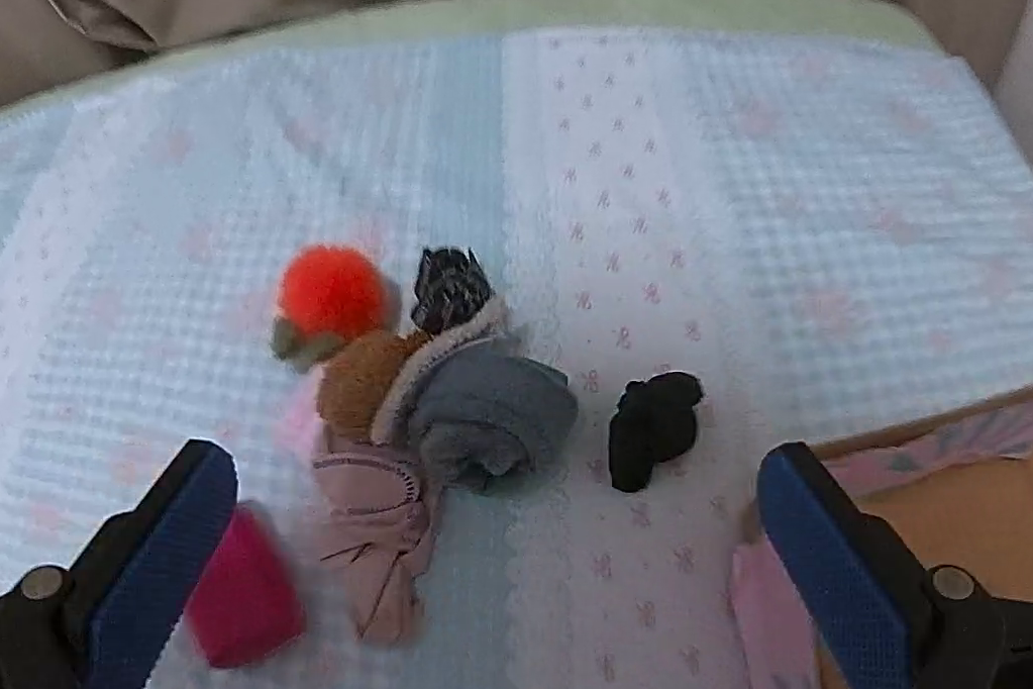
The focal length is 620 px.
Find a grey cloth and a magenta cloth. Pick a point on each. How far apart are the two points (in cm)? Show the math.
Grey cloth: pixel (493, 413), depth ≈ 32.4 cm
Magenta cloth: pixel (240, 609), depth ≈ 27.7 cm
Offset across the image ≈ 17.1 cm
Depth offset = 32.4 − 27.7 = 4.7 cm
Distance = √(offset across the image² + depth offset²) = √(17.1² + 4.7²) = 17.7 cm
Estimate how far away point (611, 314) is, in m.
0.399
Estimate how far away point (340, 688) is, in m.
0.273
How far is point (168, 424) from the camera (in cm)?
38.7
